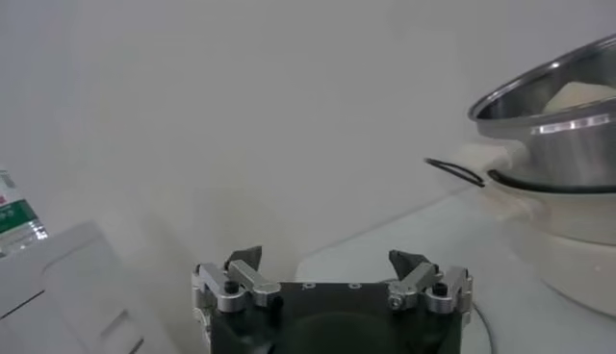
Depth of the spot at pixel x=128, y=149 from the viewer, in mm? 669
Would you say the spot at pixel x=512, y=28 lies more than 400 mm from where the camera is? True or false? true
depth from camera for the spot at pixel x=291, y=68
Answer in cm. 64.0
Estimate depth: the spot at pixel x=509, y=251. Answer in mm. 469
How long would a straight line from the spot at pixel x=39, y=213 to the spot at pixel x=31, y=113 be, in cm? 24.0
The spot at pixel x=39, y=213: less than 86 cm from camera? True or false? true
